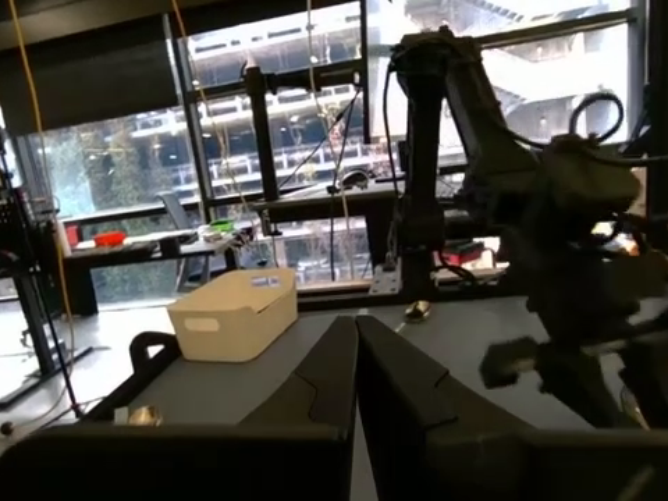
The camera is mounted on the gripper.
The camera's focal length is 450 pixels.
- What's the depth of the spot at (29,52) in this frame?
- Approximately 309.3 cm.
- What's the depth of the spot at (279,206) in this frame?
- Approximately 133.1 cm.
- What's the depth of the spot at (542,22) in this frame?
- Approximately 283.5 cm.
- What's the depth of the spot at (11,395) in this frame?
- Approximately 251.8 cm.
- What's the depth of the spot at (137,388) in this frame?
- Approximately 55.4 cm.
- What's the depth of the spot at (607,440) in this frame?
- Approximately 3.6 cm.
